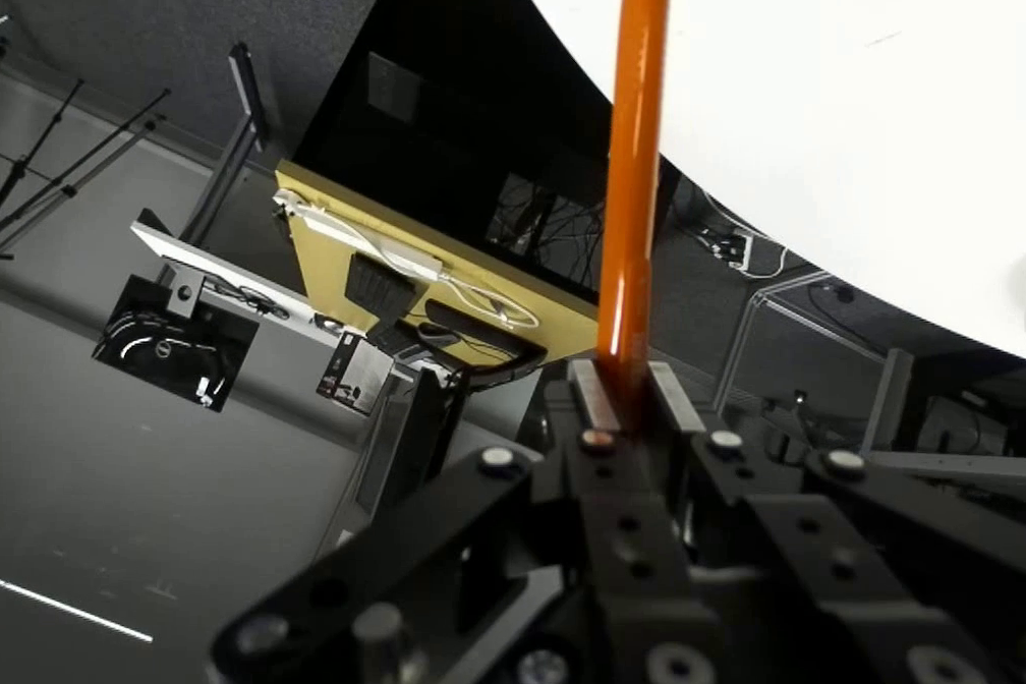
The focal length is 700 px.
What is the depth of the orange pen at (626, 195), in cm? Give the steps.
Real size ≈ 1.1 cm
Endpoints: (605, 194), (657, 197)
Size in the image = √((657 − 605)² + (197 − 194)²) = 52 px
Depth = focal length × real size / size in the image = 700 × 1.1 / 52 = 14.8 cm
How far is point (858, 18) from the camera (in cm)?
37.6
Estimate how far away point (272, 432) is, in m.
3.615
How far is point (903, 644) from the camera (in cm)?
7.3
